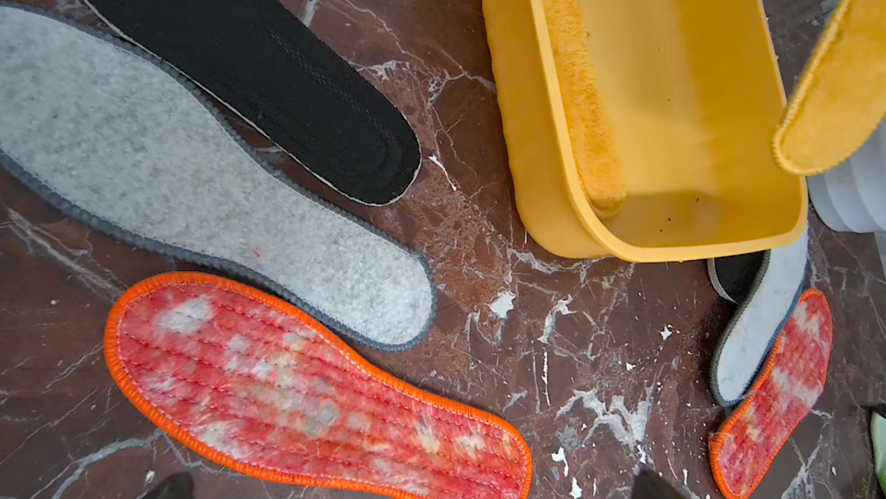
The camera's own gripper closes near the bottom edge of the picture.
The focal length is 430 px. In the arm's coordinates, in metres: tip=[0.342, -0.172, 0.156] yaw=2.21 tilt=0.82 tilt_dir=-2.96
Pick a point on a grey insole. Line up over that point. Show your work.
Grey insole: pixel (174, 175)
Where the gripper would land: (300, 424)
Offset right in the picture ~ -0.068 m
Offset up in the picture ~ 0.112 m
Picture right, in the arm's axes = (cos(yaw), sin(yaw)) = (cos(2.21), sin(2.21)) = (-0.597, 0.803)
Picture up, in the arm's axes = (-sin(yaw), cos(yaw)) = (-0.803, -0.597)
Move = offset right * picture right + offset up * picture up = -0.068 * (-0.597, 0.803) + 0.112 * (-0.803, -0.597) = (-0.049, -0.121) m
New position = tip + move = (0.342, -0.172) + (-0.049, -0.121) = (0.293, -0.293) m
Distance to move = sqrt((-0.049)**2 + (-0.121)**2) = 0.131 m
Already lined up (within 0.02 m)? 0.131 >= 0.02, so no
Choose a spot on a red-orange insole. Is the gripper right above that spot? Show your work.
Red-orange insole: pixel (315, 401)
Where the gripper would land: (300, 424)
Offset right in the picture ~ 0.007 m
Offset up in the picture ~ 0.010 m
Picture right, in the arm's axes = (cos(yaw), sin(yaw)) = (cos(2.21), sin(2.21)) = (-0.597, 0.803)
Picture up, in the arm's axes = (-sin(yaw), cos(yaw)) = (-0.803, -0.597)
Move = offset right * picture right + offset up * picture up = 0.007 * (-0.597, 0.803) + 0.010 * (-0.803, -0.597) = (-0.012, 0.000) m
New position = tip + move = (0.342, -0.172) + (-0.012, 0.000) = (0.330, -0.172) m
Distance to move = sqrt((-0.012)**2 + 0.000**2) = 0.012 m
Lined up (within 0.02 m)? 0.012 < 0.02, so yes
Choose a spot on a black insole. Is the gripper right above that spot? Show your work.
Black insole: pixel (214, 27)
Where the gripper would land: (300, 424)
Offset right in the picture ~ -0.058 m
Offset up in the picture ~ 0.192 m
Picture right, in the arm's axes = (cos(yaw), sin(yaw)) = (cos(2.21), sin(2.21)) = (-0.597, 0.803)
Picture up, in the arm's axes = (-sin(yaw), cos(yaw)) = (-0.803, -0.597)
Move = offset right * picture right + offset up * picture up = -0.058 * (-0.597, 0.803) + 0.192 * (-0.803, -0.597) = (-0.120, -0.161) m
New position = tip + move = (0.342, -0.172) + (-0.120, -0.161) = (0.222, -0.333) m
Distance to move = sqrt((-0.120)**2 + (-0.161)**2) = 0.201 m
Lined up (within 0.02 m)? 0.201 >= 0.02, so no
